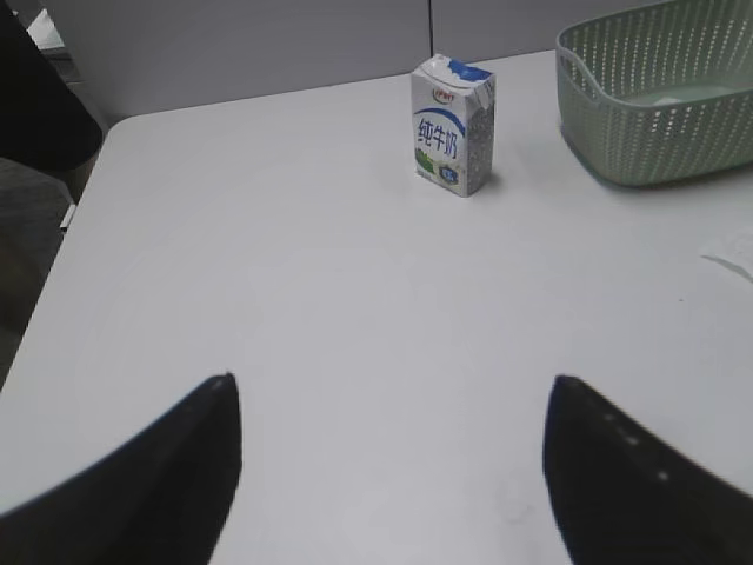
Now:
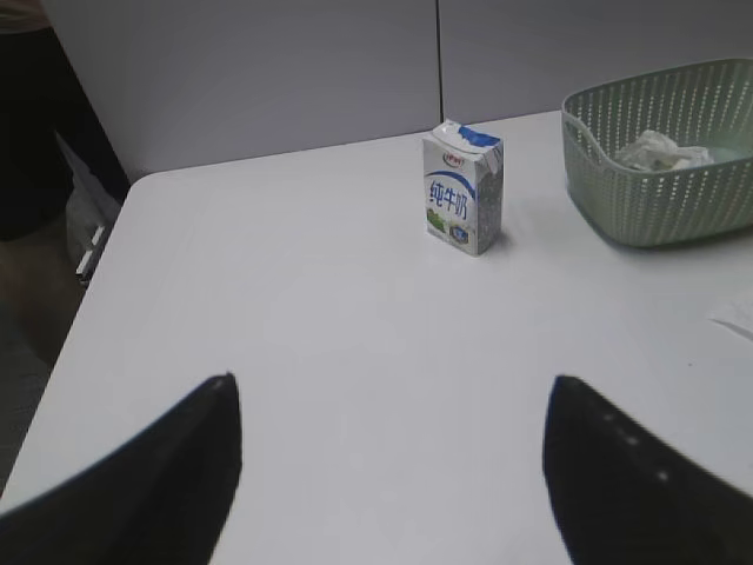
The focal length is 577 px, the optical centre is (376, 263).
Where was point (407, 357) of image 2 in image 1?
[395, 298]
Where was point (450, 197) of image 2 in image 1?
[439, 135]
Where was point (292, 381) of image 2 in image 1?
[279, 323]
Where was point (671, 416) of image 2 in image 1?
[659, 351]
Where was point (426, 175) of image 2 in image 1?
[415, 113]
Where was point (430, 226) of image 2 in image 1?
[418, 167]
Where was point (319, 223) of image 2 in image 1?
[305, 166]
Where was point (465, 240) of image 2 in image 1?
[455, 181]
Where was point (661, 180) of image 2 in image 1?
[657, 114]
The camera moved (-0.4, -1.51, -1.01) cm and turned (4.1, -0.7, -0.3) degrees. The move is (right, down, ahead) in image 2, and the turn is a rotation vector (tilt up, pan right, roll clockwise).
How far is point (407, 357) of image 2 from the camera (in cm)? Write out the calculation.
In image 1: (395, 298)
Lens distortion: small
Without the rotation = (395, 298) rotated by (-4.1, 0.7, 0.3) degrees = (402, 340)
Shift in y = 340 - 357 = -17 px
Pixels from centre = 340 - 263 = 77 px
Depth = (focal length * move down - pixels from centre * move ahead) / shift = (577 * (-1.51) - 77 * (-1.01)) / (-17) = (-871.27 - (-77.77)) / (-17) = -793.5 / (-17) = 46.7 cm
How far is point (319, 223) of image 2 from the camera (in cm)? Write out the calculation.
In image 1: (305, 166)
Lens distortion: small
Without the rotation = (305, 166) rotated by (-4.1, 0.7, 0.3) degrees = (313, 208)
Shift in y = 208 - 223 = -15 px
Pixels from centre = 208 - 263 = -55 px
Depth = (focal length * move down - pixels from centre * move ahead) / shift = (577 * (-1.51) - (-55) * (-1.01)) / (-15) = (-871.27 - 55.55) / (-15) = -926.82 / (-15) = 61.8 cm
